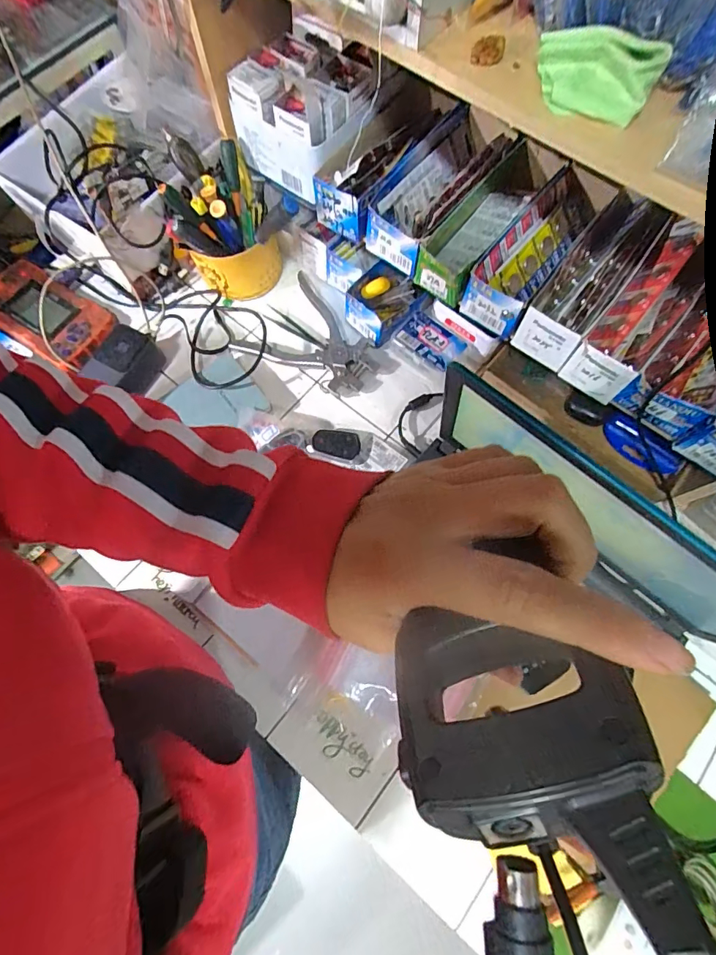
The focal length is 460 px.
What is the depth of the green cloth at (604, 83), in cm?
31.3
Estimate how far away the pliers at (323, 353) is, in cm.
59.4
